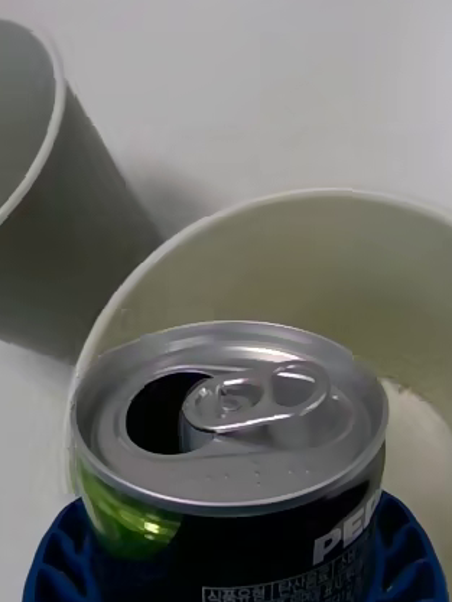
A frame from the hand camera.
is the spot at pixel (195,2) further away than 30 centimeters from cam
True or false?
true

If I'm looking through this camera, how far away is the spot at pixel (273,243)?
roughly 28.9 centimeters

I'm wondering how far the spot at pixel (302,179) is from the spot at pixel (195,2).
roughly 29.4 centimeters

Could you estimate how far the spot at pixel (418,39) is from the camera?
roughly 55.6 centimeters

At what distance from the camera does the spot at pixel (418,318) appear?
roughly 31.8 centimeters

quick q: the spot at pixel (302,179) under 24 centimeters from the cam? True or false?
false

